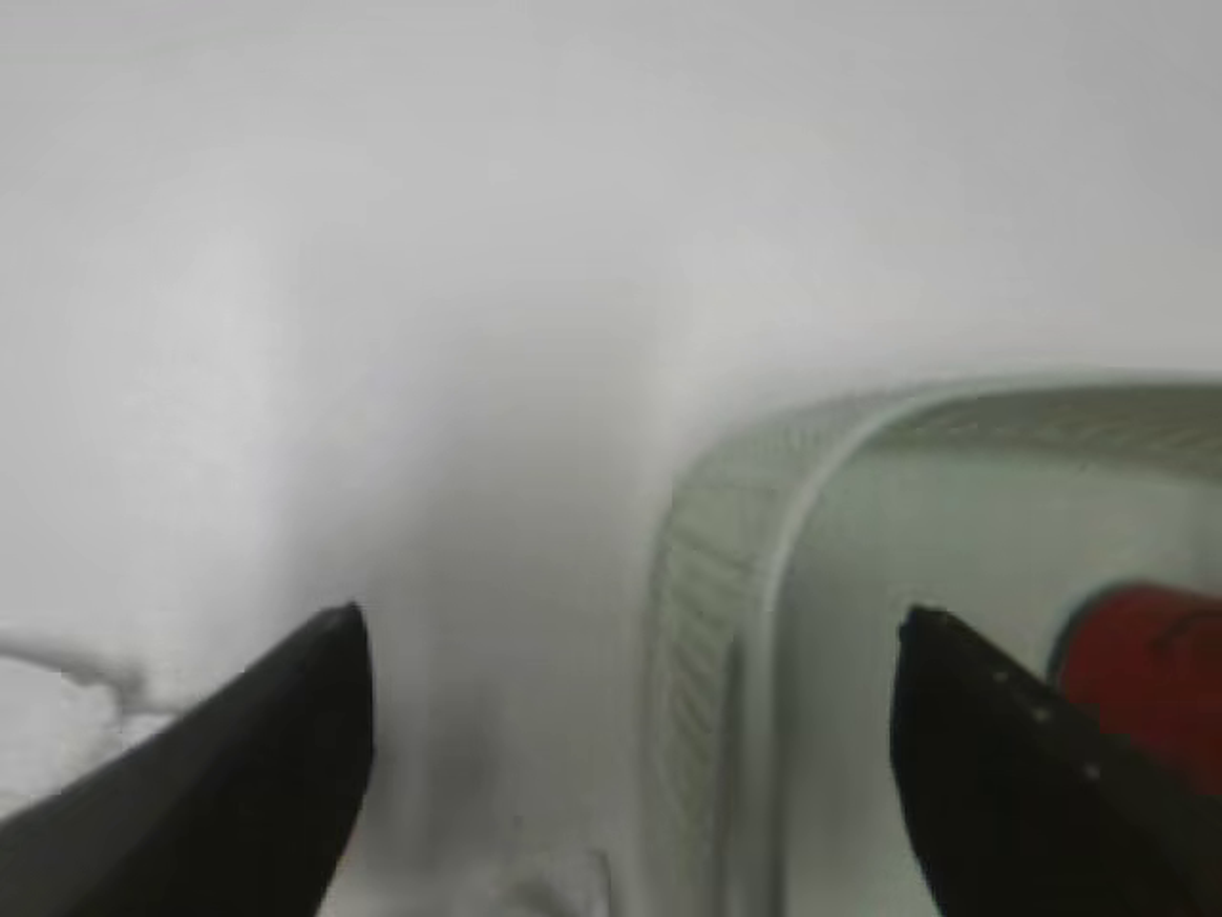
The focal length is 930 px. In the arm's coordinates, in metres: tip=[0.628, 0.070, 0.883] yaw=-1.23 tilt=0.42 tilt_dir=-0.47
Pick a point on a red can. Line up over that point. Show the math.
Red can: at (1146, 660)
Where the gripper would land: (489, 537)
Offset right in the image: about 0.154 m
Offset up in the image: about -0.030 m
Image right, in the arm's axes = (cos(yaw), sin(yaw)) = (cos(-1.23), sin(-1.23)) = (0.334, -0.942)
Image up, in the arm's axes = (-sin(yaw), cos(yaw)) = (0.942, 0.334)
Move = offset right * image right + offset up * image up = 0.154 * (0.334, -0.942) + (-0.030) * (0.942, 0.334) = (0.023, -0.155) m
New position = tip + move = (0.628, 0.070) + (0.023, -0.155) = (0.651, -0.085) m
Distance to move = sqrt(0.023^2 + (-0.155)^2) = 0.157 m
Already lined up (within 0.02 m)? 0.157 >= 0.02, so no
